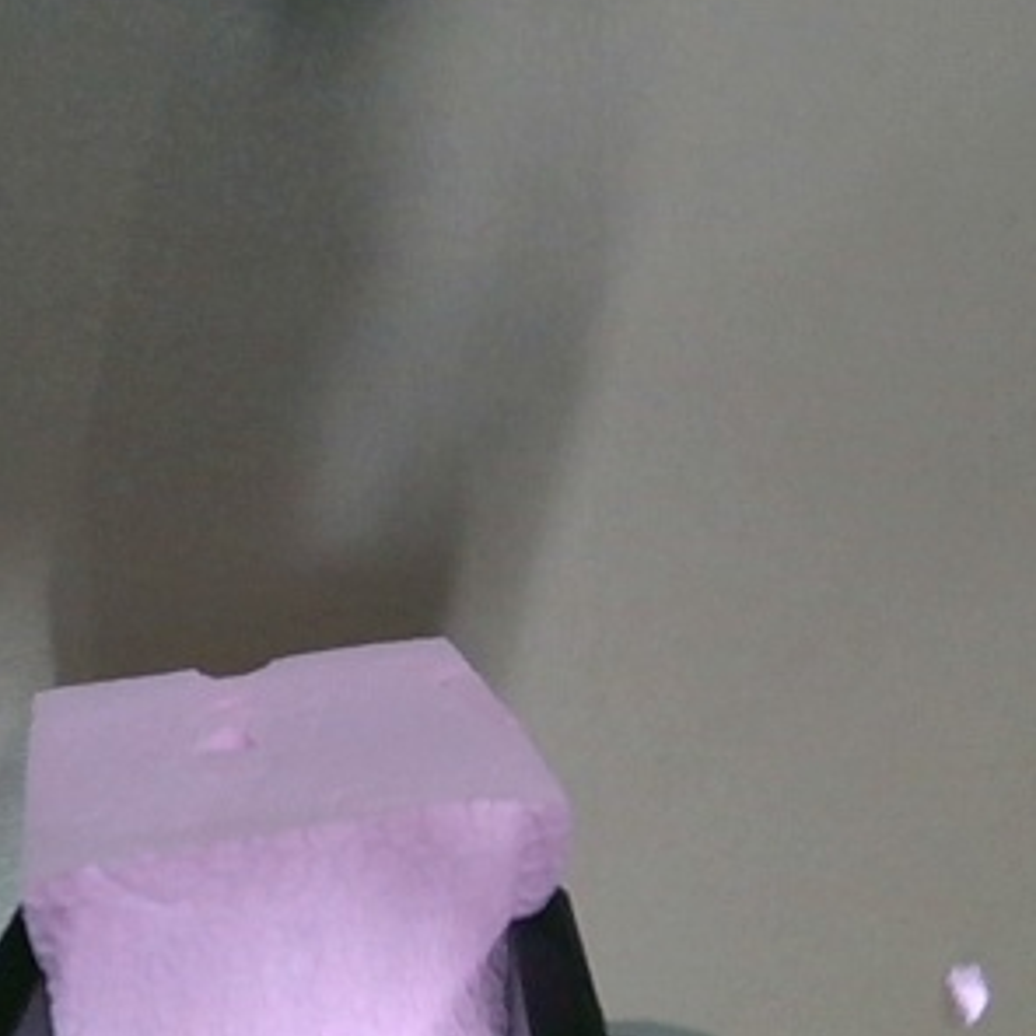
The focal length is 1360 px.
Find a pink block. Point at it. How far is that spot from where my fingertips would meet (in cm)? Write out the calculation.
Where the fingertips would meet: at (297, 946), depth: about 16.4 cm
Pink block: at (281, 866), depth: about 13.7 cm
Forward = object depth - fingertip depth = 13.7 - 16.4 = -2.7 cm
Right of the fingertips: about 0.0 cm
Down from the fingertips: about -1.8 cm
Total distance = sqrt(forward^2 + right^2 + down^2) = sqrt((-2.7)^2 + 0.0^2 + (-1.8)^2) = 3.2 cm
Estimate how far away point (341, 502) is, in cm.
21.6
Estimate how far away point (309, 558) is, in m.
0.216
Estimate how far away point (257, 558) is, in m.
0.214
